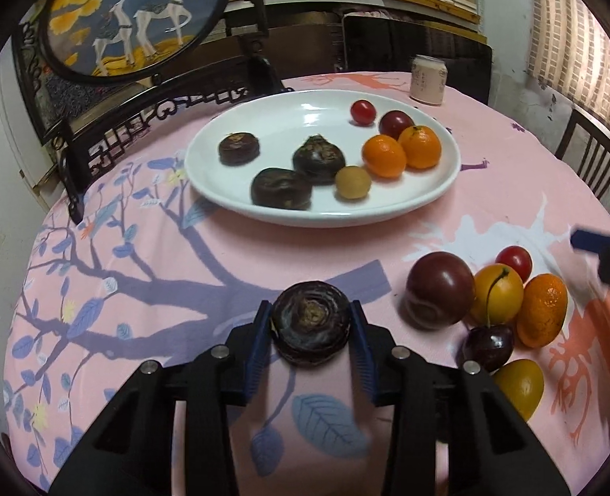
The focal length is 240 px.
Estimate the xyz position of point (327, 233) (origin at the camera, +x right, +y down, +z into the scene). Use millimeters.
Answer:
(15, -10, 164)

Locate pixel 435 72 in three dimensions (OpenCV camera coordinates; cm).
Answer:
(22.0, -29.5, 28.6)

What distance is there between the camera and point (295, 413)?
0.318 feet

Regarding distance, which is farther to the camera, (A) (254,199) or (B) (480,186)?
(B) (480,186)

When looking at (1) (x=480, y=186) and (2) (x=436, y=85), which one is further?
(2) (x=436, y=85)

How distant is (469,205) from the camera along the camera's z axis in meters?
0.173

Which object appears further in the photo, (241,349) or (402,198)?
(402,198)

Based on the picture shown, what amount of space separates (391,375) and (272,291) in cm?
8.7

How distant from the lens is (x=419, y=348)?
0.365ft

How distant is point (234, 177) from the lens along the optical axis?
0.203 metres

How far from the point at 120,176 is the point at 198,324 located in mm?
265

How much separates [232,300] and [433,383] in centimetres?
11.3

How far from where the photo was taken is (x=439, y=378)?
6.5 cm

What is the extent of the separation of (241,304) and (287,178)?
8.4cm

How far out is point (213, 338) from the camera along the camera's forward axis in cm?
12.2

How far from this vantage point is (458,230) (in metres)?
0.158

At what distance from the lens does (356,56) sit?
2.041m

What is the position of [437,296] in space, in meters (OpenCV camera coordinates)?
(0.061, 0.023, 0.098)

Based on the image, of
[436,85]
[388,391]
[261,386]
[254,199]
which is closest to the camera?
[388,391]

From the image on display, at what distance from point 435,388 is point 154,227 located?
220mm

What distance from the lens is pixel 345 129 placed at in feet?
0.830

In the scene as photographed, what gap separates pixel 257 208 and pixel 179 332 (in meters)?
0.087

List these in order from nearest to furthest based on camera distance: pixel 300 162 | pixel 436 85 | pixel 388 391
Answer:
pixel 388 391 → pixel 300 162 → pixel 436 85
